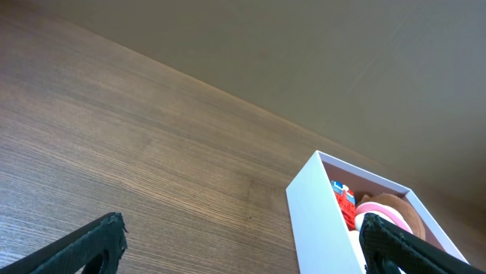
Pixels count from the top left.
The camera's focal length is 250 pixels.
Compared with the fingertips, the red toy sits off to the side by 14.2 centimetres right.
